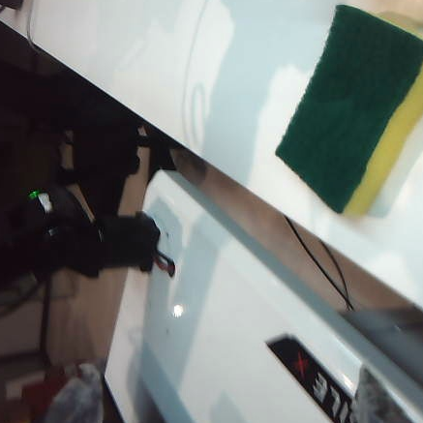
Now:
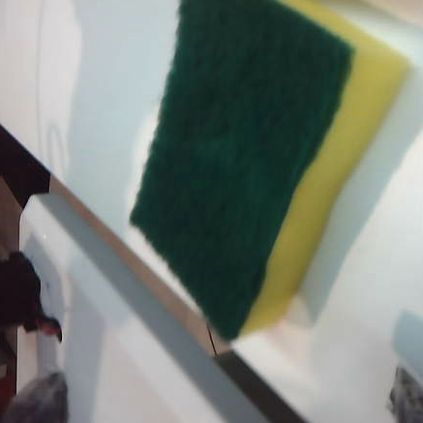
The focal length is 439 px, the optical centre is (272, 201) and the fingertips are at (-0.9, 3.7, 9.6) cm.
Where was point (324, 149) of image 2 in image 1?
[408, 97]
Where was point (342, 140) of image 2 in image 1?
[419, 93]
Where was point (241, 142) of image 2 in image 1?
[359, 98]
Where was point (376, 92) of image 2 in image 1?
out of view
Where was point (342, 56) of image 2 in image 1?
out of view
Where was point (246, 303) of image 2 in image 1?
[352, 187]
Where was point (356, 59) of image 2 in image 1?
out of view
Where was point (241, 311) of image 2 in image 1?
[348, 192]
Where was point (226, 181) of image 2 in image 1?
[346, 121]
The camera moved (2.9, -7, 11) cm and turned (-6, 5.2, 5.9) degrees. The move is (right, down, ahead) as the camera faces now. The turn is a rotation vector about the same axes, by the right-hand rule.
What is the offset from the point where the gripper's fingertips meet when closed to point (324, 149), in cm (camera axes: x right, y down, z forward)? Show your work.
In image 1: (408, 97)
Lens distortion: small
Corrected for the turn = (408, 97) rotated by (6, -5.2, -5.9) degrees = (355, 38)
Parallax in y = 38 - 149 = -111 px
Pixels from centre = 38 - 201 = -163 px
Depth = (focal length * move down - pixels from centre * move ahead) / parallax = (439 * (-7) - (-163) * 11) / (-111) = (-3073 - (-1793)) / (-111) = -1280 / (-111) = 11.5 cm
Right of the camera = (x - centre x) * depth / focal length = (324 - 272) * 11.5 / 439 = 1.4 cm
Down from the camera = (y - centre y) * depth / focal length = (149 - 201) * 11.5 / 439 = -1.4 cm
Offset = (right, down, depth) - fingertips = (1.4, -1.4, 11.5) - (-0.9, 3.7, 9.6) = (2.3, -5.1, 1.9) cm
Between the fingers? no
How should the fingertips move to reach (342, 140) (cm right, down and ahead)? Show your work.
In image 1: (419, 93)
Lens distortion: small
Corrected for the turn = (419, 93) rotated by (6, -5.2, -5.9) degrees = (366, 33)
Parallax in y = 33 - 140 = -107 px
Pixels from centre = 33 - 201 = -168 px
Depth = (focal length * move down - pixels from centre * move ahead) / parallax = (439 * (-7) - (-168) * 11) / (-107) = (-3073 - (-1848)) / (-107) = -1225 / (-107) = 11.4 cm
Right of the camera = (x - centre x) * depth / focal length = (342 - 272) * 11.4 / 439 = 1.8 cm
Down from the camera = (y - centre y) * depth / focal length = (140 - 201) * 11.4 / 439 = -1.6 cm
Offset = (right, down, depth) - fingertips = (1.8, -1.6, 11.4) - (-0.9, 3.7, 9.6) = (2.7, -5.3, 1.8) cm
Between the fingers? no
